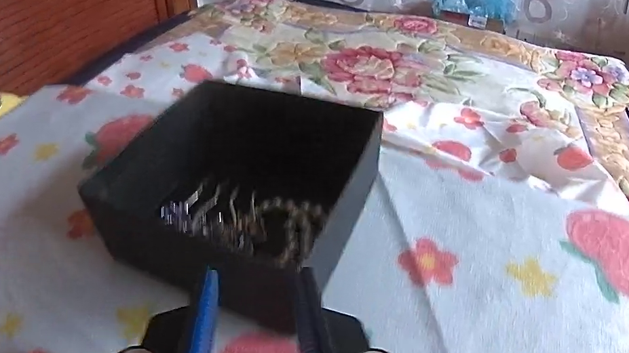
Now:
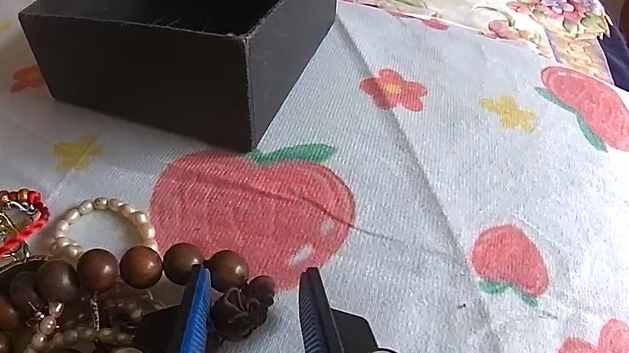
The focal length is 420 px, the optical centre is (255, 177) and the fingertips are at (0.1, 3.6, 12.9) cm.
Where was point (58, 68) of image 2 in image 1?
[118, 240]
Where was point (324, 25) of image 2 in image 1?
[367, 187]
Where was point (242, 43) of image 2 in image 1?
[299, 277]
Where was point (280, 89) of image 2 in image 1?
[326, 277]
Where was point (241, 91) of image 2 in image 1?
[294, 303]
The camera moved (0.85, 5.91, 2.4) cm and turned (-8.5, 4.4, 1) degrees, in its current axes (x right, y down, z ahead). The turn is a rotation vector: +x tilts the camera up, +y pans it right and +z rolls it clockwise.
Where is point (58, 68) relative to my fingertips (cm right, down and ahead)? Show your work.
In image 1: (118, 240)
Lens distortion: too large to triangulate
Estimated depth ≈ 19.2 cm
Right of the camera ≈ -10.1 cm
Down from the camera ≈ -5.6 cm
From the fingertips = (right, down, depth) - fingertips = (-10.1, -5.6, 19.2) - (0.1, 3.6, 12.9) = (-10.2, -9.2, 6.3) cm
Would the fingertips close on that exact spot? no
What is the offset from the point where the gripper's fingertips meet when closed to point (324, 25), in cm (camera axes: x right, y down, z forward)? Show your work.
In image 1: (367, 187)
Lens distortion: too large to triangulate
Estimated depth ≈ 22.9 cm
Right of the camera ≈ 4.0 cm
Down from the camera ≈ -8.8 cm
From the fingertips = (right, down, depth) - fingertips = (4.0, -8.8, 22.9) - (0.1, 3.6, 12.9) = (3.9, -12.4, 10.0) cm
Would the fingertips close on that exact spot? no
